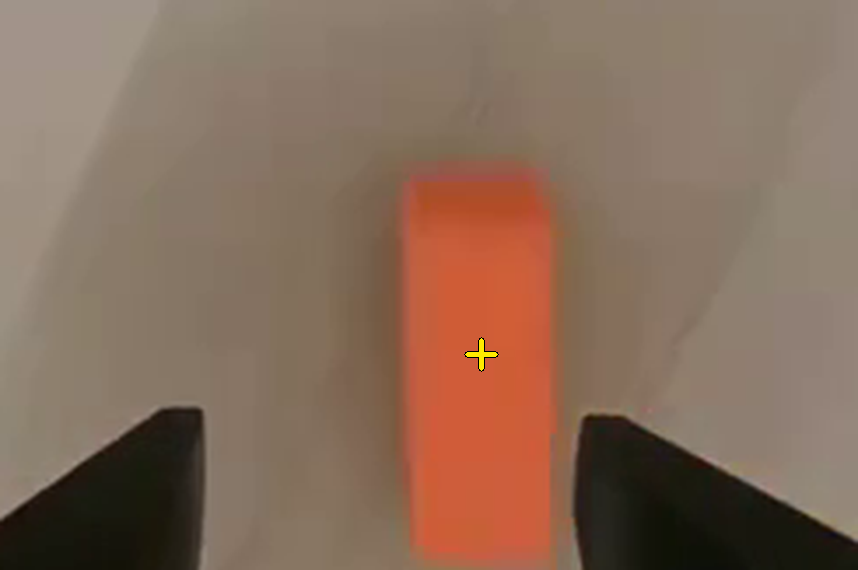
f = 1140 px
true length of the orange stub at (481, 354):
6.0 cm.
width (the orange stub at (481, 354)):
2.3 cm.
